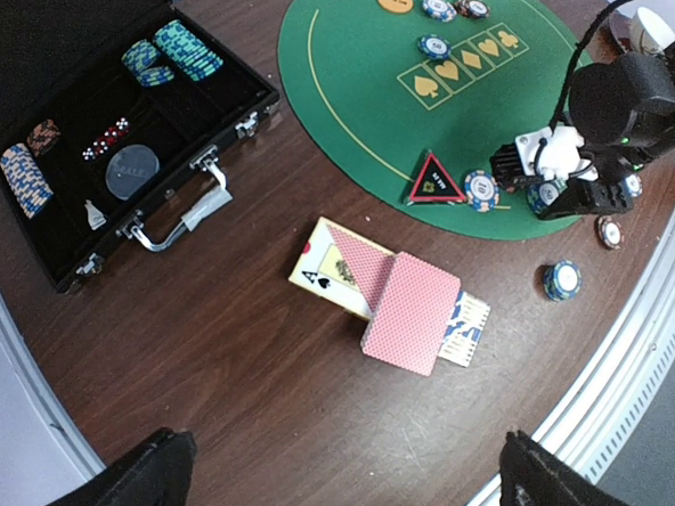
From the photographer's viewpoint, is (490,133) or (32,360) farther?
(490,133)

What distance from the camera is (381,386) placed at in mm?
340

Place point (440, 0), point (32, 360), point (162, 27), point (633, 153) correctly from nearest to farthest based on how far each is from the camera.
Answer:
1. point (633, 153)
2. point (32, 360)
3. point (162, 27)
4. point (440, 0)

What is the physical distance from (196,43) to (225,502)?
475 mm

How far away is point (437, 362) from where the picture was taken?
0.349 metres

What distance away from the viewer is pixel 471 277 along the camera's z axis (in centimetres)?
37.1

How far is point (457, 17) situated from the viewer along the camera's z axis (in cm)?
45.1

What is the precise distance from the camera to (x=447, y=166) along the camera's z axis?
1.290 ft

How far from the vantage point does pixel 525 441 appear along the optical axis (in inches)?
3.21

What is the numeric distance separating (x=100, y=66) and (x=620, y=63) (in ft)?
1.631

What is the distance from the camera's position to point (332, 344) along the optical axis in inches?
13.56

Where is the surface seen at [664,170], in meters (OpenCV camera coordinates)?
(0.513, -0.132, 0.443)

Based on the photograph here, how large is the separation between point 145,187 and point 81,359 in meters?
0.184

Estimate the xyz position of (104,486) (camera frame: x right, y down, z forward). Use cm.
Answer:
(-4.8, 4.8, 5.9)

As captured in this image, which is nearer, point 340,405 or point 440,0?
point 340,405

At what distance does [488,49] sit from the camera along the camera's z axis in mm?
442

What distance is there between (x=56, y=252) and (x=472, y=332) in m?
0.415

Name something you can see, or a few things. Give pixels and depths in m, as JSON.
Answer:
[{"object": "pink-backed cards", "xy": [413, 310], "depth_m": 0.322}, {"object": "black case", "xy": [111, 145], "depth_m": 0.346}, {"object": "black-and-red triangle marker", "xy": [433, 179], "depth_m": 0.377}]
